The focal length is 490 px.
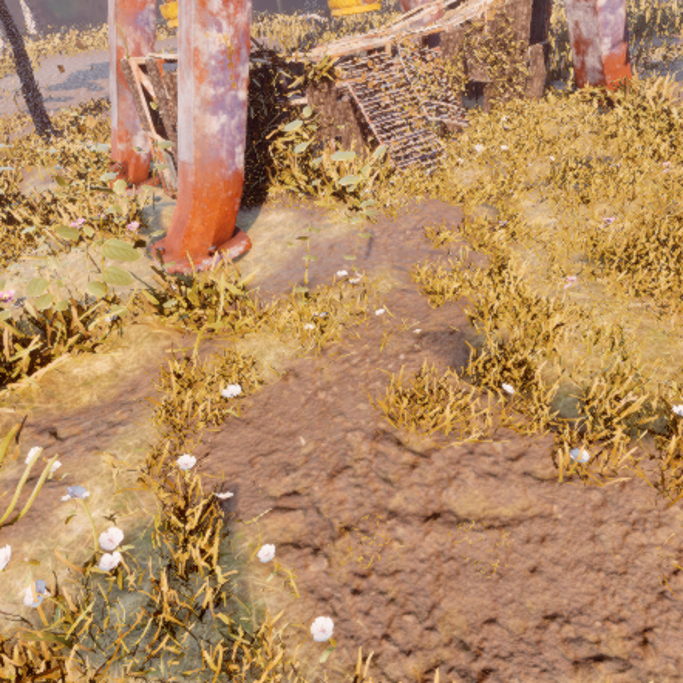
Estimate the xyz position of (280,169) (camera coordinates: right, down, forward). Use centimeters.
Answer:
(-191, -515, 1523)

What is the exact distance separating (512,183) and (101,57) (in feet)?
142

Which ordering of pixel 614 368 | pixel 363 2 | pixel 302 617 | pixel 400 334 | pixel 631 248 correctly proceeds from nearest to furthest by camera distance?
1. pixel 302 617
2. pixel 614 368
3. pixel 400 334
4. pixel 631 248
5. pixel 363 2

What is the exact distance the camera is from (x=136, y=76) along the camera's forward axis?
579 inches

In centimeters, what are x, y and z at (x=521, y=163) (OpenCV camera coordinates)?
(498, -494, 1465)

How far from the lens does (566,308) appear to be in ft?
25.8

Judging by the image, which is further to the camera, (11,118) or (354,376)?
(11,118)

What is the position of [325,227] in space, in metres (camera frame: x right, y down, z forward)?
(-0.46, -2.78, 12.53)

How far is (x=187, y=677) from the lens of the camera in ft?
12.6

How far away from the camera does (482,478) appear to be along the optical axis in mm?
5643

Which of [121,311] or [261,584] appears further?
[121,311]

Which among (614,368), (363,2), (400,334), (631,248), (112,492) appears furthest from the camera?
(363,2)

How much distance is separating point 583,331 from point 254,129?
35.0 ft

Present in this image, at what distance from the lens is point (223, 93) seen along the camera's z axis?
1087cm

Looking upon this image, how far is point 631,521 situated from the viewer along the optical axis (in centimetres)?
504

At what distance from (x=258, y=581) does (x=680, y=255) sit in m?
9.37

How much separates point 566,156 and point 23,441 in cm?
1433

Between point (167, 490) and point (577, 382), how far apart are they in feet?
17.6

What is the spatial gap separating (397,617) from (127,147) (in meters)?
18.0

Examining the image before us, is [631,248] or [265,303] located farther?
[631,248]

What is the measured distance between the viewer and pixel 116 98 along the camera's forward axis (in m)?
16.8

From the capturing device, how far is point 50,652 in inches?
162

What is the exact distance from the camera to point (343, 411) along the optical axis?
22.3 ft
